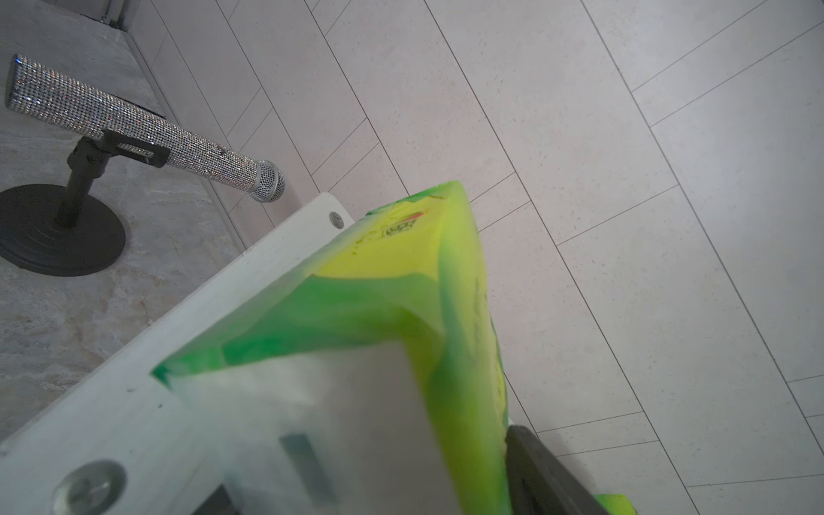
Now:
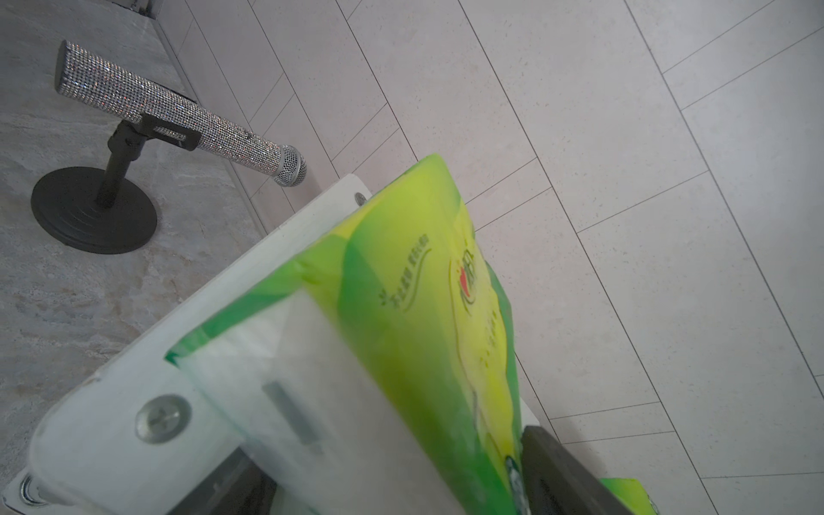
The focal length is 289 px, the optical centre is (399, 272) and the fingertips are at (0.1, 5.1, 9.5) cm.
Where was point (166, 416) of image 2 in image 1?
[92, 488]
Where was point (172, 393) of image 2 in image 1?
[103, 459]
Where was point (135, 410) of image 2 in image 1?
[53, 485]
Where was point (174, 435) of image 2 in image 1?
[103, 510]
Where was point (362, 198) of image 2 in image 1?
[338, 217]
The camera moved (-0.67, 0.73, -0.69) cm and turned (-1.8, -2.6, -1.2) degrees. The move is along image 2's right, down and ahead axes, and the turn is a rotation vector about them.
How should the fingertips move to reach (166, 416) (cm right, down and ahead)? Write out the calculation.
Same point in image 1: (92, 488)
Lens distortion: small
Without the rotation = (92, 488) rotated by (1.8, 2.6, 1.2) degrees = (121, 459)
Disparity in x = 121 - 166 = -45 px
Pixels from centre = 121 - 399 = -278 px
Depth = (focal length · move right - pixels from centre · move ahead) / disparity = (289 · (-0.67) - (-278) · (-0.69)) / (-45) = (-193.63 - 191.82) / (-45) = -385.45 / (-45) = 8.6 cm
Right of the camera ≈ -6.9 cm
Down from the camera ≈ 4.0 cm
From the fingertips = (right, down, depth) - fingertips = (-6.9, 4.0, 8.6) - (0.1, 5.1, 9.5) = (-7.0, -1.1, -0.9) cm
Is that point where the fingertips would close? no
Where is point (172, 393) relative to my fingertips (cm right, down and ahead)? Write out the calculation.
Same point in image 1: (103, 459)
Lens distortion: small
Without the rotation = (103, 459) rotated by (1.8, 2.6, 1.2) degrees = (130, 433)
Disparity in x = 130 - 172 = -42 px
Pixels from centre = 130 - 399 = -269 px
Depth = (focal length · move right - pixels from centre · move ahead) / disparity = (289 · (-0.67) - (-269) · (-0.69)) / (-42) = (-193.63 - 185.61) / (-42) = -379.24 / (-42) = 9.0 cm
Right of the camera ≈ -7.1 cm
Down from the camera ≈ 3.5 cm
From the fingertips = (right, down, depth) - fingertips = (-7.1, 3.5, 9.0) - (0.1, 5.1, 9.5) = (-7.2, -1.6, -0.5) cm
Is that point where the fingertips would close? no
